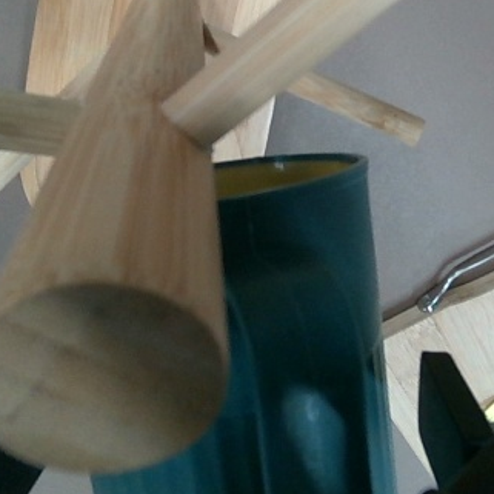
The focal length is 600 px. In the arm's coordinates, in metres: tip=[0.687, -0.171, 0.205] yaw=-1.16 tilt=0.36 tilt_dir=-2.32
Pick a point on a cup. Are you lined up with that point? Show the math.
Cup: pixel (297, 356)
Where the gripper would land: (208, 124)
Offset right in the image ≈ 0.008 m
Offset up in the image ≈ 0.052 m (measured in the arm's xy plane; from this camera angle, the point appears below the landing spot)
Image right, in the arm's axes = (cos(yaw), sin(yaw)) = (cos(-1.16), sin(-1.16)) = (0.399, -0.917)
Image up, in the arm's axes = (-sin(yaw), cos(yaw)) = (0.917, 0.399)
Move = offset right × image right + offset up × image up = 0.008 × (0.399, -0.917) + 0.052 × (0.917, 0.399) = (0.051, 0.013) m
Goal = tip + move = (0.687, -0.171) + (0.051, 0.013) = (0.738, -0.158) m
Length of the move = √(0.051² + 0.013²) = 0.053 m
Lined up (within 0.02 m)? 0.053 ≥ 0.02, so no
